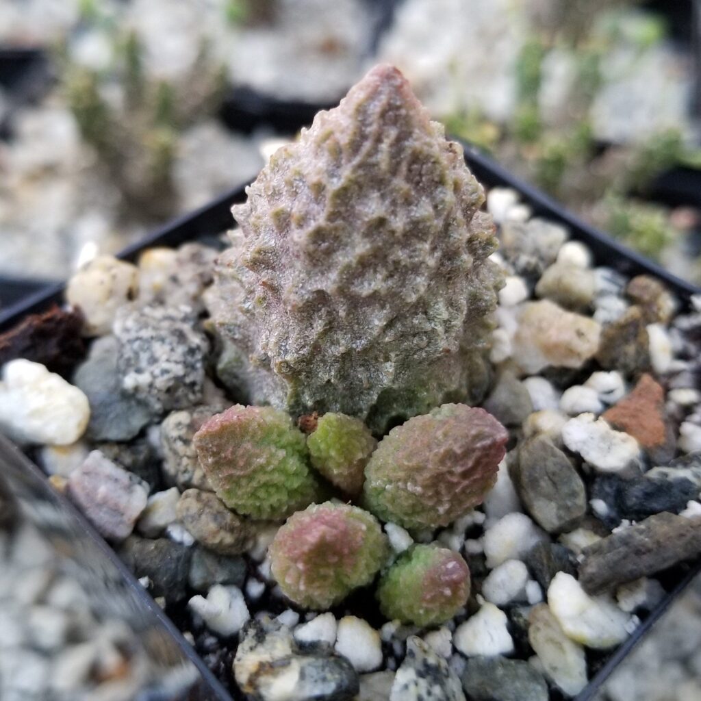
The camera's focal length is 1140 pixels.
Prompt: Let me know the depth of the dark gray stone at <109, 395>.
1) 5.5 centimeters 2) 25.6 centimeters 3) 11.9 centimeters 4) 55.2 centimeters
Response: 3

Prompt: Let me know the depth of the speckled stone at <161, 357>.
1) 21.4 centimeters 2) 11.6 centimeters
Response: 2

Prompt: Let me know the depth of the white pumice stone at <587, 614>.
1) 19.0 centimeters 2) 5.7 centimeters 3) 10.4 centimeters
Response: 3

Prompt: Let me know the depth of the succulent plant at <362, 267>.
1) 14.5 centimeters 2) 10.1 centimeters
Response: 2

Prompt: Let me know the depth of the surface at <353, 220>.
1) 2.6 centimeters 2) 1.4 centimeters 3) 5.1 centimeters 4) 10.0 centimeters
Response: 4

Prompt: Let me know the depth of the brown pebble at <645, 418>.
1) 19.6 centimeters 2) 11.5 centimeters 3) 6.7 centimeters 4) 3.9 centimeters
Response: 2

